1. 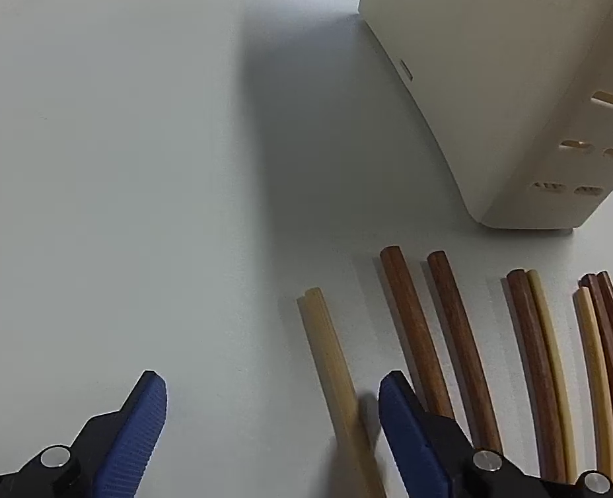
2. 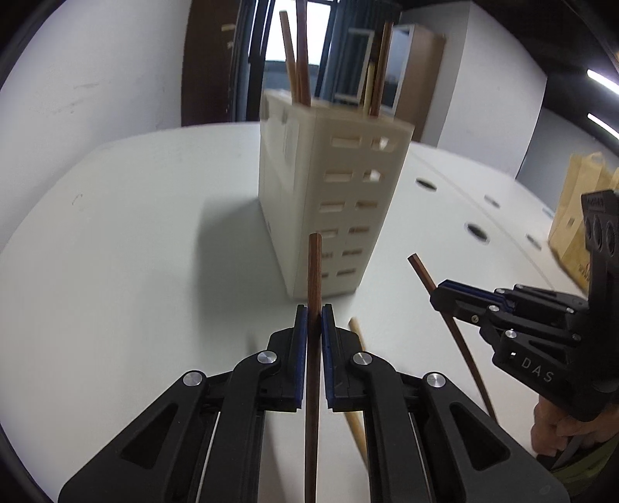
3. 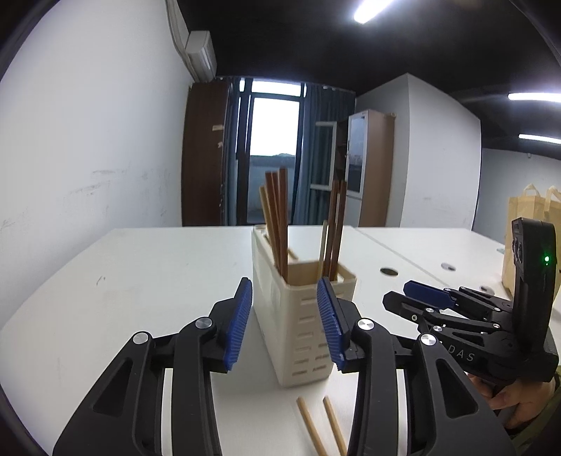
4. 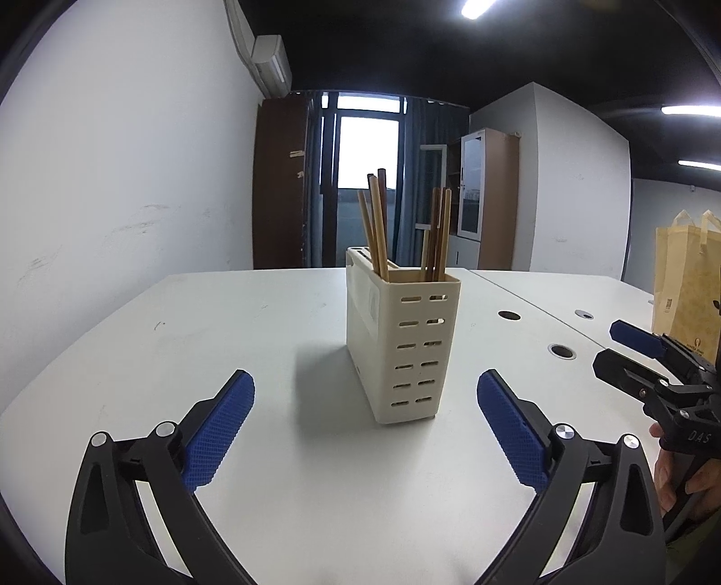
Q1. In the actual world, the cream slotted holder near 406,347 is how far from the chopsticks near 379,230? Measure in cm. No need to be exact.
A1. 11 centimeters

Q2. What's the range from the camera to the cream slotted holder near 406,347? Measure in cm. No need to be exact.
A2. 25 centimeters

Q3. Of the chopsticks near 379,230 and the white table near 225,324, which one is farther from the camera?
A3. the white table

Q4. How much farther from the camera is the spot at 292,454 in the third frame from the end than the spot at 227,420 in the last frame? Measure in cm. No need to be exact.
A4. 4 centimeters

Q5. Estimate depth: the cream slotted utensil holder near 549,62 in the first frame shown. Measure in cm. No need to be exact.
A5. 10 centimeters

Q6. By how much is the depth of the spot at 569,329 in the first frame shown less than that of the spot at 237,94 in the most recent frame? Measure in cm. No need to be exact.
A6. 114 centimeters

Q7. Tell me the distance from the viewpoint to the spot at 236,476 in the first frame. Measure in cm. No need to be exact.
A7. 10 centimeters

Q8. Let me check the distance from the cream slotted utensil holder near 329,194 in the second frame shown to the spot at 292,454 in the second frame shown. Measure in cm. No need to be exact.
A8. 18 centimeters

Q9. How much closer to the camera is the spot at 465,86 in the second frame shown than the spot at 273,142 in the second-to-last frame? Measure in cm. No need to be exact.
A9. 161 centimeters

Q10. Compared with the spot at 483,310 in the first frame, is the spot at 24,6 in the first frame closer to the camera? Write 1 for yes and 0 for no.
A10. 0

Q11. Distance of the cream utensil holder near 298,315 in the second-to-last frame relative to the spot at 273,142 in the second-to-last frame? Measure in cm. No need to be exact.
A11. 317 centimeters

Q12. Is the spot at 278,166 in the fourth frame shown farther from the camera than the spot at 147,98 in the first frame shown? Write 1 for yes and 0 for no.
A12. 1

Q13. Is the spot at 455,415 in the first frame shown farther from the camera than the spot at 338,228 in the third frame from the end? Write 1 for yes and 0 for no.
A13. 0

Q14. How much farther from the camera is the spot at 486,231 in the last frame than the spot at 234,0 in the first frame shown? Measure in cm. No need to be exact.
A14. 192 centimeters

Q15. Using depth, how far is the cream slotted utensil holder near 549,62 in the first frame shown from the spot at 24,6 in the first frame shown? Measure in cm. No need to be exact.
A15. 38 centimeters

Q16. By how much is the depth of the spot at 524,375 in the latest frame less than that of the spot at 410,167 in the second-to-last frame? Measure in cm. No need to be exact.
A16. 155 centimeters

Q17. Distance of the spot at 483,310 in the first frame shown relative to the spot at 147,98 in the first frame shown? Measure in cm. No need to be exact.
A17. 18 centimeters

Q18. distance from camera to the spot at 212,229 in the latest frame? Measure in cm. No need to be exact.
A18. 130 centimeters

